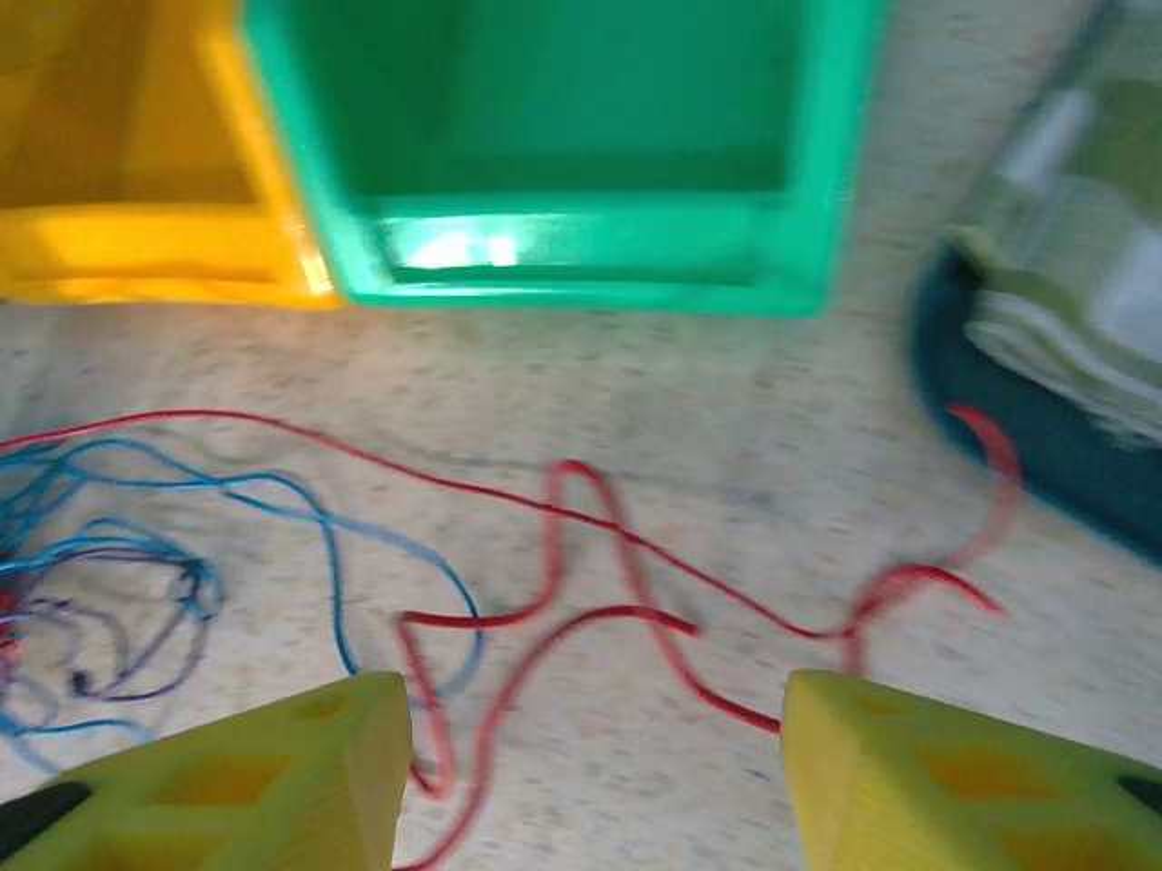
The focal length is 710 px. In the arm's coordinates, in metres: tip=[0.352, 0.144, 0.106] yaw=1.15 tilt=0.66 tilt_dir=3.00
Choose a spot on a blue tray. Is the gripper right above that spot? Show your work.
Blue tray: at (1108, 485)
Going straight down, the gripper lands at: (670, 638)
Error right in the image ≈ 0.100 m
Error up in the image ≈ 0.035 m
Image right, in the arm's axes = (cos(yaw), sin(yaw)) = (cos(1.15), sin(1.15)) = (0.408, 0.913)
Image up, in the arm's axes = (-sin(yaw), cos(yaw)) = (-0.913, 0.408)
Move = error right × image right + error up × image up = 0.100 × (0.408, 0.913) + 0.035 × (-0.913, 0.408) = (0.009, 0.106) m
New position = tip + move = (0.352, 0.144) + (0.009, 0.106) = (0.361, 0.250) m
Distance to move = √(0.009² + 0.106²) = 0.106 m
Lined up (within 0.02 m)? 0.106 ≥ 0.02, so no
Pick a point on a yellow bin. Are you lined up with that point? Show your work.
Yellow bin: at (155, 231)
Going straight down, the gripper lands at: (670, 638)
Error right in the image ≈ -0.128 m
Error up in the image ≈ 0.107 m
Image right, in the arm's axes = (cos(yaw), sin(yaw)) = (cos(1.15), sin(1.15)) = (0.408, 0.913)
Image up, in the arm's axes = (-sin(yaw), cos(yaw)) = (-0.913, 0.408)
Move = error right × image right + error up × image up = -0.128 × (0.408, 0.913) + 0.107 × (-0.913, 0.408) = (-0.150, -0.073) m
New position = tip + move = (0.352, 0.144) + (-0.150, -0.073) = (0.202, 0.071) m
Distance to move = √((-0.150)² + (-0.073)²) = 0.167 m
Lined up (within 0.02 m)? 0.167 ≥ 0.02, so no
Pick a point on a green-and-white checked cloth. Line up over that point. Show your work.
Green-and-white checked cloth: at (1059, 227)
Going straight down, the gripper lands at: (670, 638)
Error right in the image ≈ 0.091 m
Error up in the image ≈ 0.090 m
Image right, in the arm's axes = (cos(yaw), sin(yaw)) = (cos(1.15), sin(1.15)) = (0.408, 0.913)
Image up, in the arm's axes = (-sin(yaw), cos(yaw)) = (-0.913, 0.408)
Move = error right × image right + error up × image up = 0.091 × (0.408, 0.913) + 0.090 × (-0.913, 0.408) = (-0.045, 0.120) m
New position = tip + move = (0.352, 0.144) + (-0.045, 0.120) = (0.307, 0.264) m
Distance to move = √((-0.045)² + 0.120²) = 0.128 m
Lined up to begin with (within 0.02 m)? 0.128 ≥ 0.02, so no
